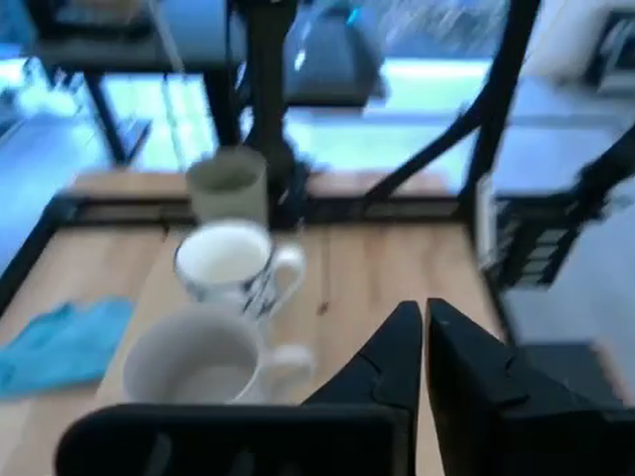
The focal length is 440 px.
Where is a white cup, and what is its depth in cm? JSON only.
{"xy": [202, 359], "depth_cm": 38.6}
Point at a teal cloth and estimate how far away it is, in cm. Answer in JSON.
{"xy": [58, 355], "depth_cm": 53.7}
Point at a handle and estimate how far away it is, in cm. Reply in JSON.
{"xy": [289, 258], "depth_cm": 55.5}
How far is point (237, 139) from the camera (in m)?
1.072
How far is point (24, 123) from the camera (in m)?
2.446
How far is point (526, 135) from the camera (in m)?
2.754
